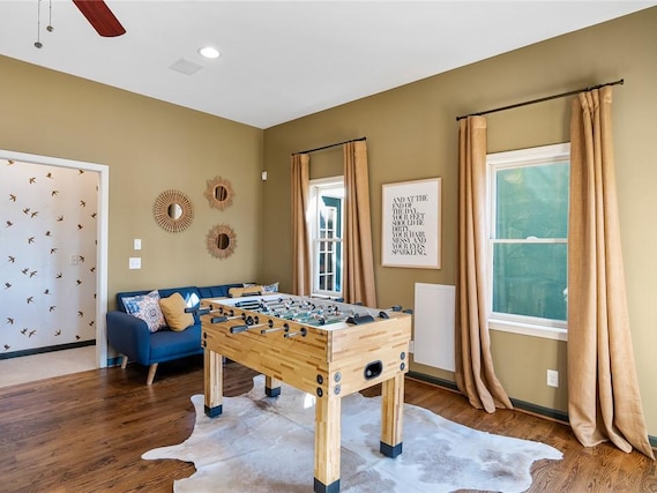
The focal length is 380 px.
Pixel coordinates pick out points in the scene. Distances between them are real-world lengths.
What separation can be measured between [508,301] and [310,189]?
265cm

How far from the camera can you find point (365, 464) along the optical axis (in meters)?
2.33

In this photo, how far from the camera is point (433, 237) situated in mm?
3716

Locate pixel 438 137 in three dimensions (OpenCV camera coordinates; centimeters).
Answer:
(104, -104, 369)

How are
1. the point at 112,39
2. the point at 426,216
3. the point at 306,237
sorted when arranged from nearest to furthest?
the point at 112,39 → the point at 426,216 → the point at 306,237

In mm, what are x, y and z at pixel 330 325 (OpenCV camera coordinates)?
(11, 445, 2168)

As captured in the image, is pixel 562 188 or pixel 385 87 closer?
pixel 562 188

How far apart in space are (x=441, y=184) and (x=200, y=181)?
9.62 feet

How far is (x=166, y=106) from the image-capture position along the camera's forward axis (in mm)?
4454

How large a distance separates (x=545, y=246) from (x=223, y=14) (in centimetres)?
305

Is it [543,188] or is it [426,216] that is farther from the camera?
[426,216]

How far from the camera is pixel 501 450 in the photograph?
255cm

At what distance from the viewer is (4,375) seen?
368 centimetres

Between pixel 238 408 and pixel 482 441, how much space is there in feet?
6.02

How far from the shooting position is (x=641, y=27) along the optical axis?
270cm

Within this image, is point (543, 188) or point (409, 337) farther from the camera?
point (543, 188)

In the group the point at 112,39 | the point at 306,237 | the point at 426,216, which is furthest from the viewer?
the point at 306,237

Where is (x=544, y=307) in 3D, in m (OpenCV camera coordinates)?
(1.76, 0.50, 3.19)

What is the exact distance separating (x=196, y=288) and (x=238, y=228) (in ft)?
3.41

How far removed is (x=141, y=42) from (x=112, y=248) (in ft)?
6.92

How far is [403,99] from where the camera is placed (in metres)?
3.95

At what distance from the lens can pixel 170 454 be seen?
2361 millimetres

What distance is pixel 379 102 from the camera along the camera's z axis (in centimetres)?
414
